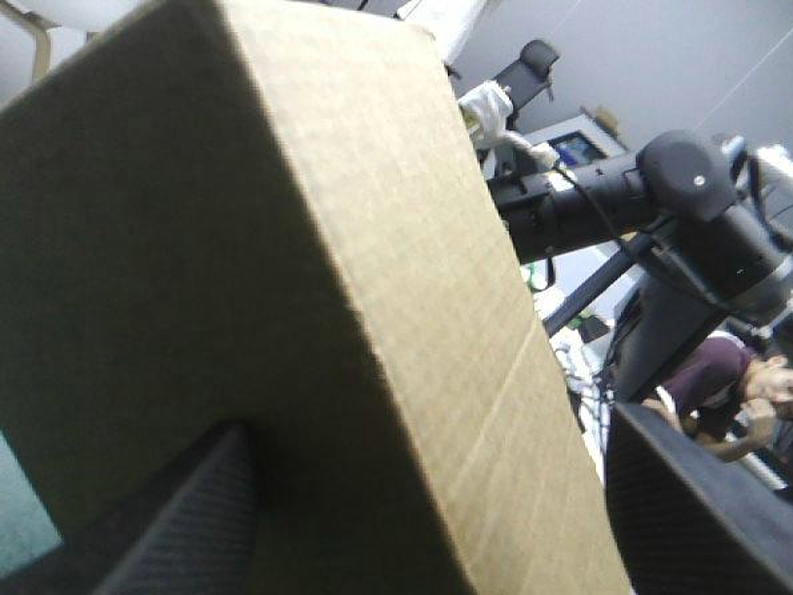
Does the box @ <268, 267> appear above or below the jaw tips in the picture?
Above
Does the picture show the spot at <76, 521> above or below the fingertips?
Below
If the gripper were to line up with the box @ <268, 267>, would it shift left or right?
Left
